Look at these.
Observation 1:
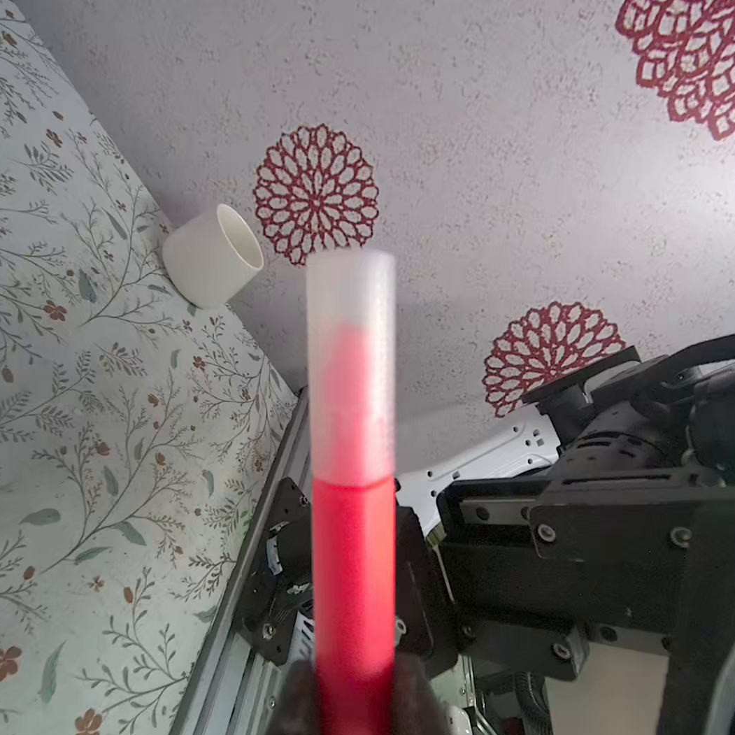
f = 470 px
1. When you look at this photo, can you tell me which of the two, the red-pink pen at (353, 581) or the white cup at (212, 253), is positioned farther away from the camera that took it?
white cup
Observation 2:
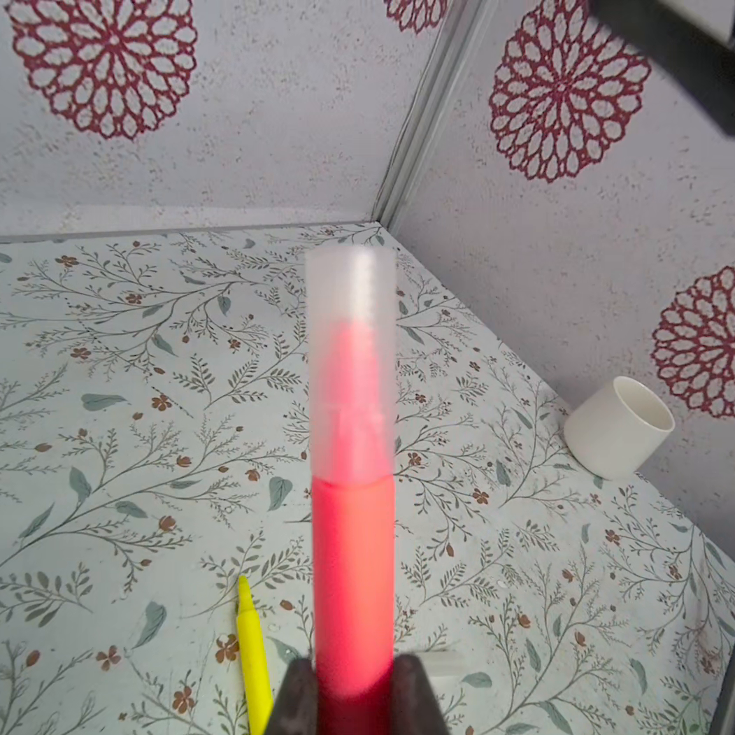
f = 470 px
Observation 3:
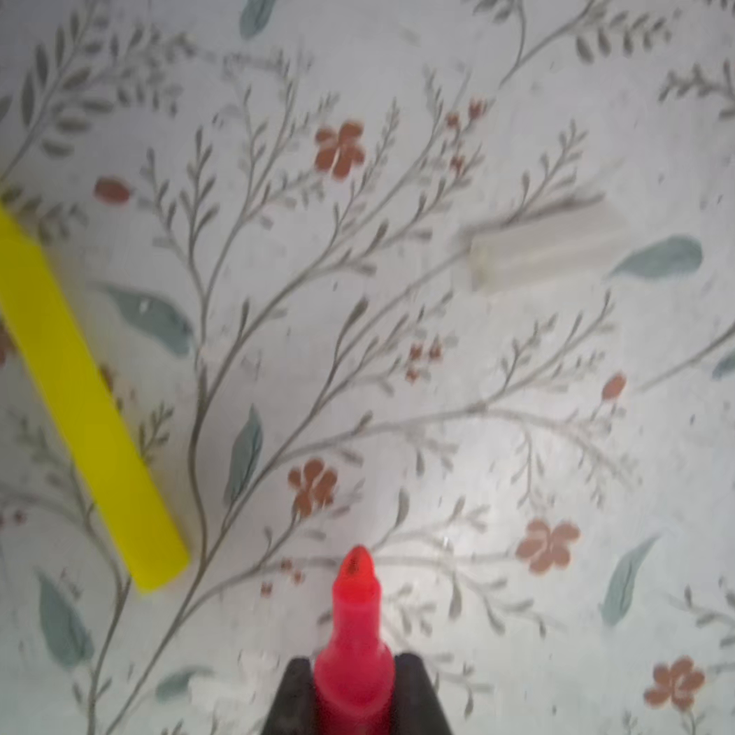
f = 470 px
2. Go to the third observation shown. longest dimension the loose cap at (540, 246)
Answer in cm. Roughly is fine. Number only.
5
